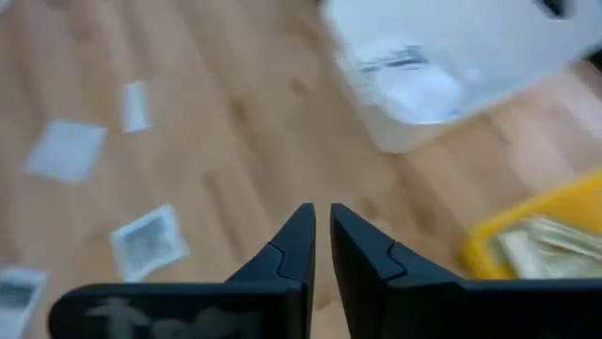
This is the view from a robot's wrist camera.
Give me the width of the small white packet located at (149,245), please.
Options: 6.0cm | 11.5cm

6.0cm

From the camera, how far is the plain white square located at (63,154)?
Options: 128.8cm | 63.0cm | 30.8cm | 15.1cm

30.8cm

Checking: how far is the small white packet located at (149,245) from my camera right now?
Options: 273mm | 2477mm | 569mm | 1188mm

273mm

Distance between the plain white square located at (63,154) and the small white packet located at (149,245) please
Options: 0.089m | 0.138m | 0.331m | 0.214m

0.138m

